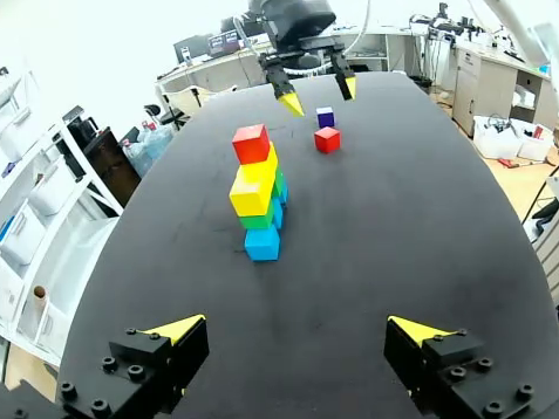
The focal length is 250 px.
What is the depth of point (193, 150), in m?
0.507
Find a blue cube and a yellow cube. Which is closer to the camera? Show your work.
Blue cube: at (261, 241), depth ≈ 25.9 cm
Yellow cube: at (251, 192), depth ≈ 22.1 cm
Depths: 22.1 < 25.9
Closer to the camera: yellow cube
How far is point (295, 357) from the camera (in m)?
0.204
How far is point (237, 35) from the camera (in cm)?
194.3
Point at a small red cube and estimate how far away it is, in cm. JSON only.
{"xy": [326, 137], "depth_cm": 37.1}
